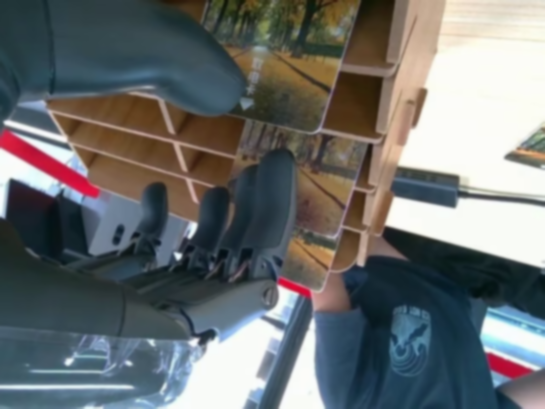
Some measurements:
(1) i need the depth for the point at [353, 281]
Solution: Roughly 647 mm.
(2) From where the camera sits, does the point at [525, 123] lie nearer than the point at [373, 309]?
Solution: Yes.
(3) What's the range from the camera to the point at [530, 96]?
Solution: Roughly 200 mm.
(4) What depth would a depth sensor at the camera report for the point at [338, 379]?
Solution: Roughly 544 mm.
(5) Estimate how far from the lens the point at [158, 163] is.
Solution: Roughly 178 mm.
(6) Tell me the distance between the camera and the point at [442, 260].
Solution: Roughly 645 mm.
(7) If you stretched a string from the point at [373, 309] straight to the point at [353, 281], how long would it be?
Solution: Roughly 59 mm.
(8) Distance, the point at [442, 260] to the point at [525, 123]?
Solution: Roughly 470 mm.
